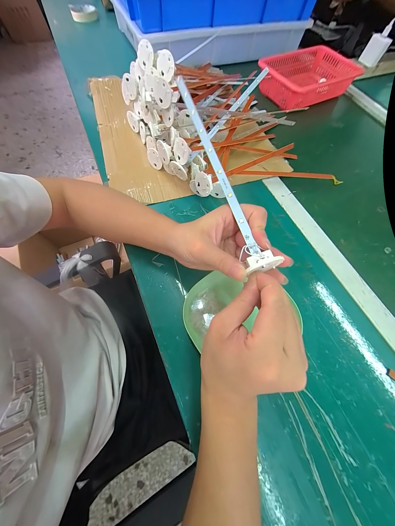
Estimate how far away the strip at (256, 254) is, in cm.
20.5
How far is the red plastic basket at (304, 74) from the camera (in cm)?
49.7
